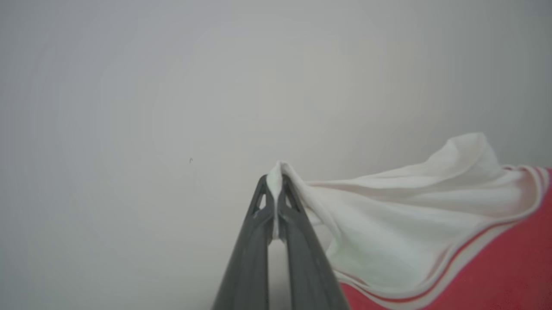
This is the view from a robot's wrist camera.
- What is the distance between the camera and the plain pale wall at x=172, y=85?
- 39.1 centimeters.
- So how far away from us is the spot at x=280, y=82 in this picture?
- 44.5 centimeters.
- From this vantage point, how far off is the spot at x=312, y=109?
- 46.4 centimeters.
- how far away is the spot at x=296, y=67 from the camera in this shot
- 44.9 centimeters.
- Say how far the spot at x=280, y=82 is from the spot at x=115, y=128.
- 32.4 centimeters.
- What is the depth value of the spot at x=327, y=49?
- 46.3 centimeters.
